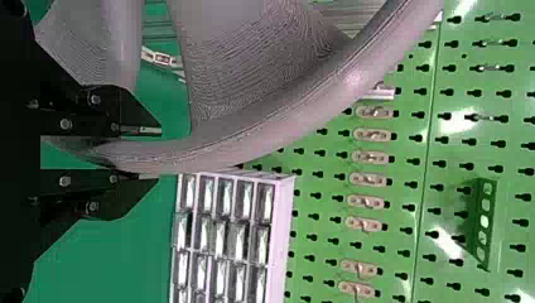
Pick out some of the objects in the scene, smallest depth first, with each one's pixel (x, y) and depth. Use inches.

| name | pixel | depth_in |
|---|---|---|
| metal pegboard clip | [491, 17] | 21.2 |
| metal pegboard clip | [486, 42] | 21.3 |
| green pegboard | [482, 109] | 21.4 |
| metal pegboard clip | [480, 68] | 21.6 |
| metal pegboard clip | [475, 118] | 21.6 |
| metal pegboard clip | [380, 92] | 22.7 |
| metal pegboard clip | [367, 225] | 23.7 |
| metal pegboard clip | [364, 270] | 23.8 |
| metal pegboard clip | [362, 291] | 23.9 |
| metal pegboard clip | [361, 111] | 24.0 |
| metal pegboard clip | [358, 134] | 24.0 |
| metal pegboard clip | [358, 155] | 24.1 |
| metal pegboard clip | [356, 178] | 24.1 |
| metal pegboard clip | [353, 200] | 24.1 |
| green pegboard | [322, 163] | 25.0 |

